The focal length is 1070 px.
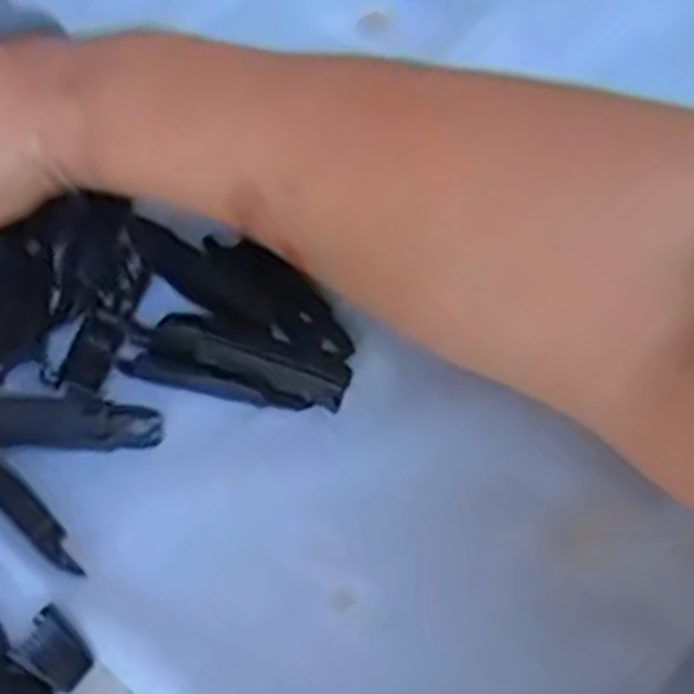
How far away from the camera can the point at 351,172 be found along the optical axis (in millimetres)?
318

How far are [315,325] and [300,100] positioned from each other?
3.05 inches

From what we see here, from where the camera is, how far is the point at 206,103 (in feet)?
1.077

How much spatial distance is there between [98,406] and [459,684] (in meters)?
0.142

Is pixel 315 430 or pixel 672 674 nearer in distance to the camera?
pixel 672 674

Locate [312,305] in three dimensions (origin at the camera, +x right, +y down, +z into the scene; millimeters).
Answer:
(-12, -14, 371)

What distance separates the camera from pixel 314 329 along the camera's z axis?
368mm

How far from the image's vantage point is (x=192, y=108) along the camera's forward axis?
12.93 inches

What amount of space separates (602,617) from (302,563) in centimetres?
8.9

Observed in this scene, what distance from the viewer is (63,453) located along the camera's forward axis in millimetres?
327

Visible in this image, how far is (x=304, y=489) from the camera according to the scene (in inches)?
13.22

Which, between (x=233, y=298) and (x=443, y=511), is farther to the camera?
(x=233, y=298)

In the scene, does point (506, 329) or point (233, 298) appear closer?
point (506, 329)

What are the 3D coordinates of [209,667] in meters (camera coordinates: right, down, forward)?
(-0.039, 0.092, 0.296)

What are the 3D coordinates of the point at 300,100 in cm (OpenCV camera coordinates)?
(-1.5, -7.2, 32.7)

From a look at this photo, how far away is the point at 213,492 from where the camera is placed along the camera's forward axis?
0.331 metres

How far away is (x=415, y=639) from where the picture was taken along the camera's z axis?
312mm

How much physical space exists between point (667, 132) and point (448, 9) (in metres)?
0.180

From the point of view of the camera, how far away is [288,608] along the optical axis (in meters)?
0.312

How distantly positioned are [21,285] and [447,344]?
5.79 inches
